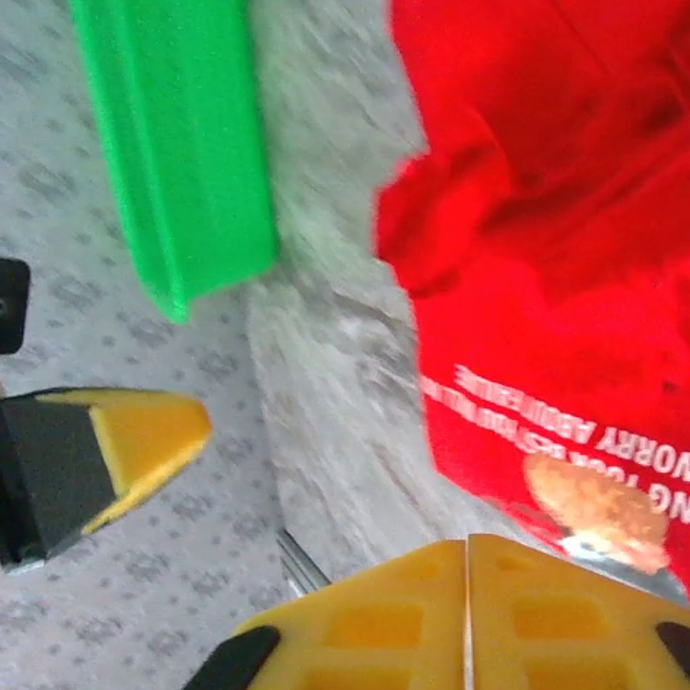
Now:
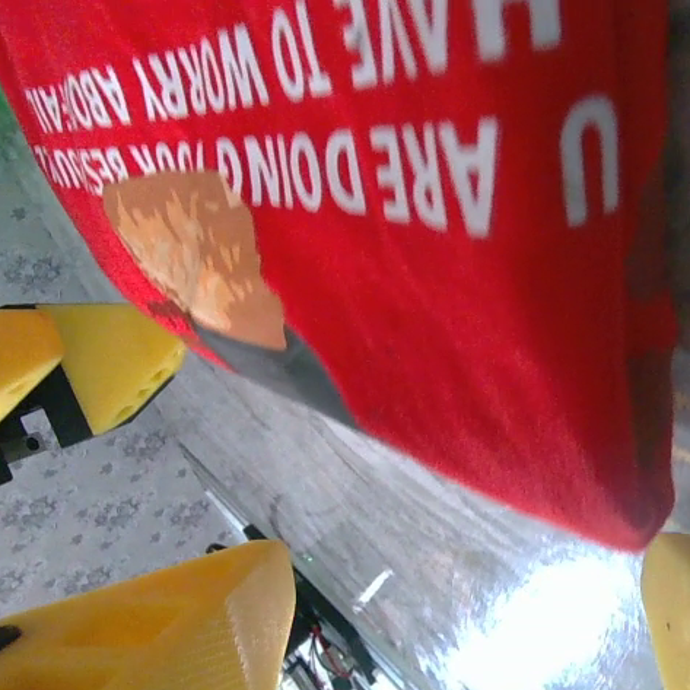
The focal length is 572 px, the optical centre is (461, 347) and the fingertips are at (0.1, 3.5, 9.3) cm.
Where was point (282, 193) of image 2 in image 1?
out of view
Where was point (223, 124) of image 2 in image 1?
[662, 479]
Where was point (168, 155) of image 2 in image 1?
[600, 466]
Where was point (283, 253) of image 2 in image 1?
[683, 542]
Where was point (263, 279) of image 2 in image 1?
[662, 547]
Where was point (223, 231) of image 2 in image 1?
[640, 517]
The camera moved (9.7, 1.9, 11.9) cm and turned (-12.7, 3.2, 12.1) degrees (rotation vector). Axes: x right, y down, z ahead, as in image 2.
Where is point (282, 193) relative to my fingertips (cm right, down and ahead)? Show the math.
In image 1: out of view, so can't triangulate
Estimated depth ~ 7.4 cm
Right of the camera = (x - centre x) * depth / focal length = (282 - 461) * 7.4 / 572 = -2.3 cm
Down from the camera = (y - centre y) * depth / focal length = (193 - 347) * 7.4 / 572 = -2.0 cm
Offset = (right, down, depth) - fingertips = (-2.3, -2.0, 7.4) - (0.1, 3.5, 9.3) = (-2.4, -5.5, -1.9) cm
Is that point where the fingertips would close? no
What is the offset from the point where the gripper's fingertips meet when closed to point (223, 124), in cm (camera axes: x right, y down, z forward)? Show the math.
In image 1: (662, 479)
Lens distortion: small
Corrected for the turn = (662, 479) rotated by (12.7, -3.2, -12.1) degrees = (633, 310)
Disparity in x = 633 - 223 = 410 px
Pixels from centre = 633 - 461 = 172 px
Depth = (focal length * move right - pixels from centre * move ahead) / disparity = (572 * 9.7 - 172 * 11.9) / 410 = (5548.4 - 2046.8) / 410 = 3501.6 / 410 = 8.5 cm
Right of the camera = (x - centre x) * depth / focal length = (223 - 461) * 8.5 / 572 = -3.5 cm
Down from the camera = (y - centre y) * depth / focal length = (124 - 347) * 8.5 / 572 = -3.3 cm
Offset = (right, down, depth) - fingertips = (-3.5, -3.3, 8.5) - (0.1, 3.5, 9.3) = (-3.6, -6.8, -0.8) cm
Is that point where the fingertips would close? no
